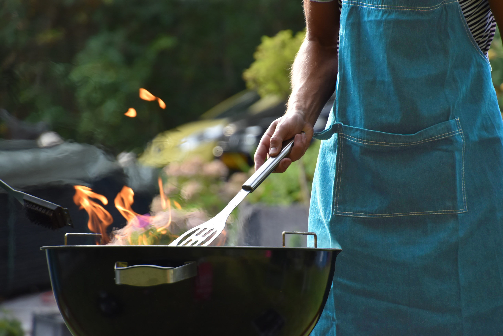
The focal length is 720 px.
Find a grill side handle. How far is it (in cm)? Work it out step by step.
Pixel: (153, 273)
Endpoints: (116, 275), (196, 272)
Size in the image = sqrt((196 - 116)^2 + (275 - 272)^2) = 80 px
True size: about 12.9 cm
Depth = focal length * true size / size in the image = 720 * 12.9 / 80 = 116.1 cm
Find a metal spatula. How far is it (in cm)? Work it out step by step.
Pixel: (222, 217)
Endpoints: (169, 245), (292, 145)
Size in the image = sqrt((292 - 169)^2 + (245 - 145)^2) = 159 px
True size: about 29.2 cm
Depth = focal length * true size / size in the image = 720 * 29.2 / 159 = 132.2 cm
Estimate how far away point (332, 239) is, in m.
1.510
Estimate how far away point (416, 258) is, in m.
1.441
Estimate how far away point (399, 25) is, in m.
1.484
